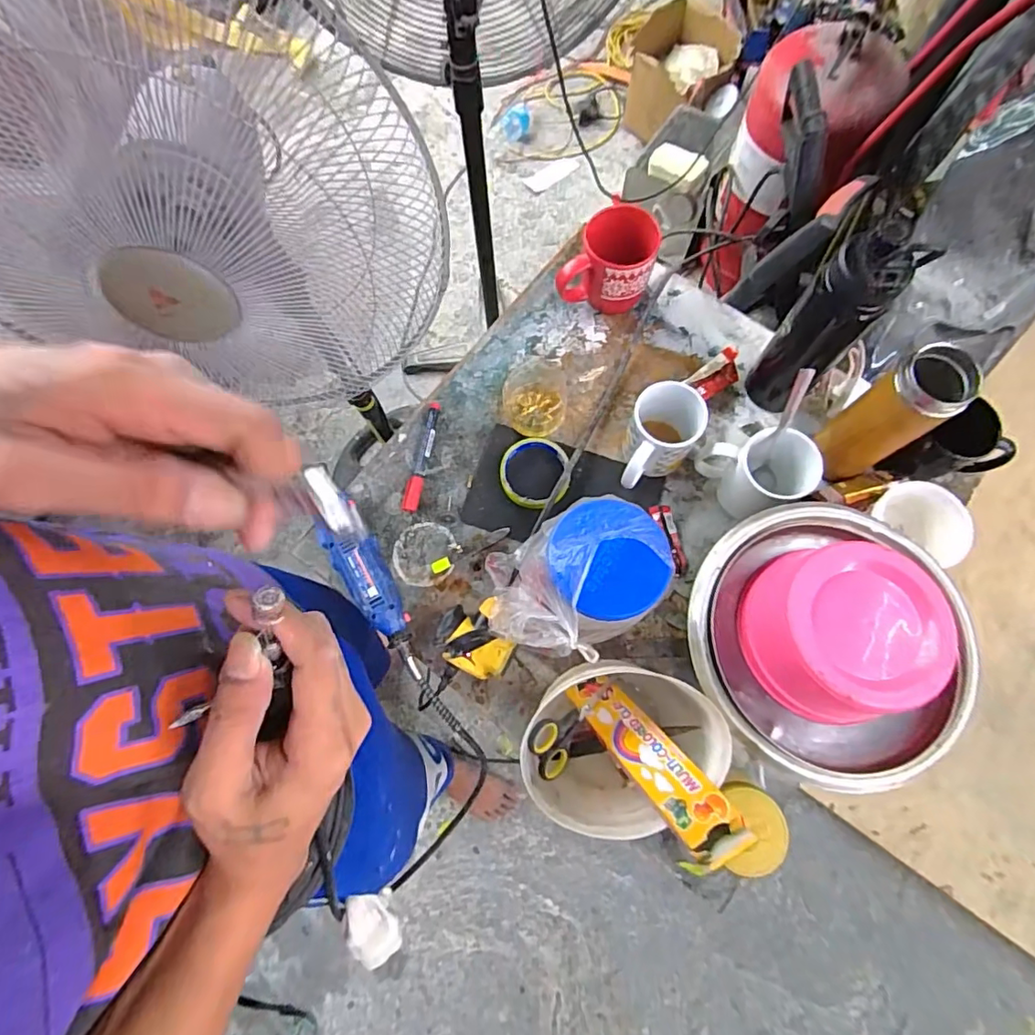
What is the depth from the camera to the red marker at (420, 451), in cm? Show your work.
Edge pixels: (433, 402), (408, 514)
Physical size parallel to the image plane ≈ 14.6 cm
Size in pixels = sqrt((433 - 408)^2 + (514 - 402)^2) = 115 px
Focal length ≈ 540 px
Depth = focal length * physical size / size in pixels = 540 * 14.6 / 115 = 68.6 cm
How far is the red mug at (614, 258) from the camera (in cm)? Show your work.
Edge pixels: (645, 209), (589, 304)
Physical size parallel to the image plane ≈ 14.4 cm
Size in pixels = sqrt((645 - 589)^2 + (304 - 209)^2) = 110 px
Depth = focal length * physical size / size in pixels = 540 * 14.4 / 110 = 70.7 cm
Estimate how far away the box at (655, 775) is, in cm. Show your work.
Edge pixels: (598, 679), (726, 866)
Physical size parallel to the image plane ≈ 20.4 cm
Size in pixels = sqrt((726 - 598)^2 + (866 - 679)^2) = 227 px
Depth = focal length * physical size / size in pixels = 540 * 20.4 / 227 = 48.5 cm
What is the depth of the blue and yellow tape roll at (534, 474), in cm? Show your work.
Edge pixels: (533, 438), (533, 509)
Physical size parallel to the image plane ≈ 8.9 cm
Size in pixels = 509 - 438 = 71 px
Depth = focal length * physical size / size in pixels = 540 * 8.9 / 71 = 67.7 cm
